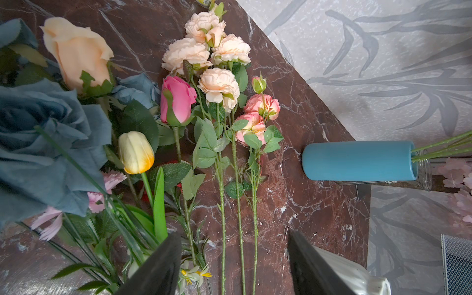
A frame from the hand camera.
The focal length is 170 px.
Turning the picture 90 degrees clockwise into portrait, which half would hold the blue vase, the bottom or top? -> bottom
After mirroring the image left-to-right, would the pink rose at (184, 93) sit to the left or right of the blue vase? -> right
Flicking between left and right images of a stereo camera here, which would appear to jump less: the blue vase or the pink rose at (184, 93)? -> the blue vase
